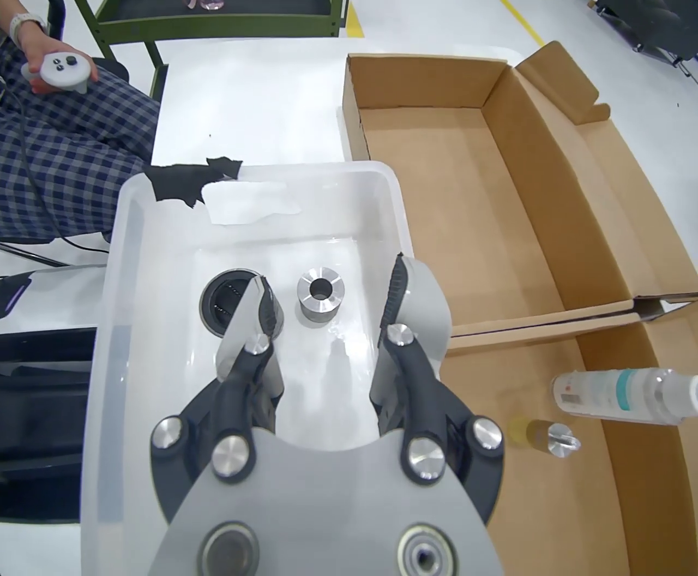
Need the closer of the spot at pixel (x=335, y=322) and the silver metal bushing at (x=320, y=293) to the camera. the silver metal bushing at (x=320, y=293)
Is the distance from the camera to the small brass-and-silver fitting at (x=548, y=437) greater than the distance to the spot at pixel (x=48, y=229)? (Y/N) N
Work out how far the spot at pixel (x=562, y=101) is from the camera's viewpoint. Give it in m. about 0.353 m
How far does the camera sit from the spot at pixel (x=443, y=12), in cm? about 167.0 cm
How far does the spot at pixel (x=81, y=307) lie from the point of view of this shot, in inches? about 18.2 in
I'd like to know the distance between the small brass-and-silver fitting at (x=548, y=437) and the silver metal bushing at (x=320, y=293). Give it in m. about 0.211 m
